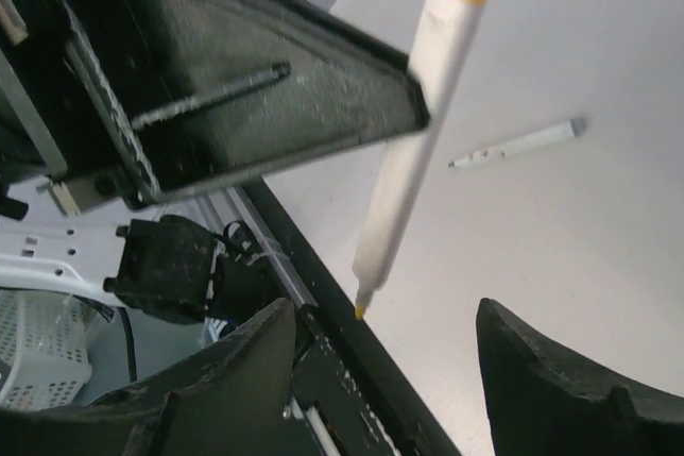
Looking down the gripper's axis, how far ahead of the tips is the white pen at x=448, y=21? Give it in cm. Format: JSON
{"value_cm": 1.7}

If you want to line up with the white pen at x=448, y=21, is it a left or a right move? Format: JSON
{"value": "right"}

